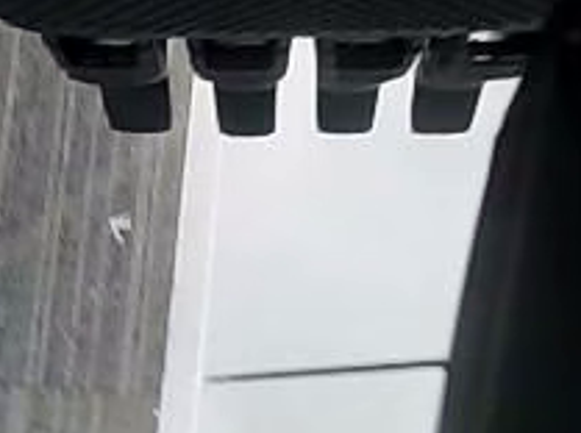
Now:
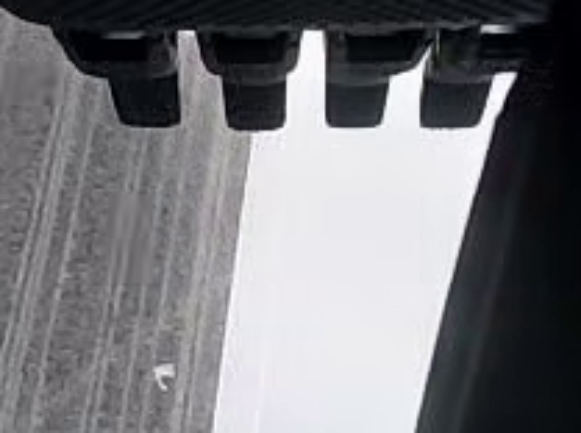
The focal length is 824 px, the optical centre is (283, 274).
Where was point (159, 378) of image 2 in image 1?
[116, 231]
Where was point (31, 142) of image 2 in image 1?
out of view
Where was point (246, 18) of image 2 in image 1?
on the gripper
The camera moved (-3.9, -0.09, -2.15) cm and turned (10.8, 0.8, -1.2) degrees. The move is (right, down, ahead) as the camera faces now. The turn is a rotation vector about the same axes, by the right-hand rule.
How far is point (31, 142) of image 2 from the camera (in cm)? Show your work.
Match in image 1: out of view, so can't triangulate
Estimated depth: about 65.7 cm
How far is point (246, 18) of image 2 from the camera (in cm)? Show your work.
Match in image 1: it moves with the camera, so can't triangulate
Estimated depth: about 7.8 cm
